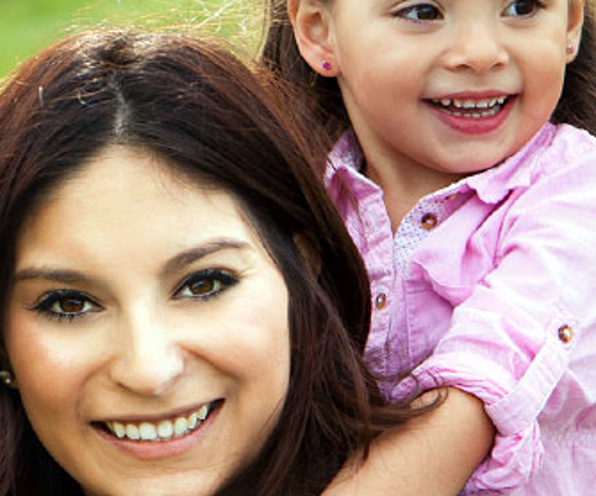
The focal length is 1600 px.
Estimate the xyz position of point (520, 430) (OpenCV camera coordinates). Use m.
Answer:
(0.33, 0.27, 2.35)

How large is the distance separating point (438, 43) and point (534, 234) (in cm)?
37

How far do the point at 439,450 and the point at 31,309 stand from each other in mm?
616

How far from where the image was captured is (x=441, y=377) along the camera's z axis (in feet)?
7.76

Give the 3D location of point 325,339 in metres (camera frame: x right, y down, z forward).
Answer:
(0.04, 0.13, 2.32)

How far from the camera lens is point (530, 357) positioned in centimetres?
241

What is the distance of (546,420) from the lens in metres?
2.57

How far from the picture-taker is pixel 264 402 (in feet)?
7.35

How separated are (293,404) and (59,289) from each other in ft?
1.23

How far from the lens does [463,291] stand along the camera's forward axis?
264cm

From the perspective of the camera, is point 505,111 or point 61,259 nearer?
point 61,259

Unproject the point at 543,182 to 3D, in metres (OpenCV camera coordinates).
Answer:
(0.41, -0.11, 2.66)

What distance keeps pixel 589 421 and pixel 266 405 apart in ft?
2.27

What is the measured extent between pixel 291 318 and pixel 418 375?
9.5 inches

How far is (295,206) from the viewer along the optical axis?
2.33 metres

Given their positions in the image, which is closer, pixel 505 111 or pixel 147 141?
pixel 147 141

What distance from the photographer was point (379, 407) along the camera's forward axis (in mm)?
2344

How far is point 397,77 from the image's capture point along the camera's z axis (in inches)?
107

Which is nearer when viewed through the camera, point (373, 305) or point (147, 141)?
point (147, 141)

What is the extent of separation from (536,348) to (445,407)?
18cm

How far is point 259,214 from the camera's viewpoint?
90.7 inches
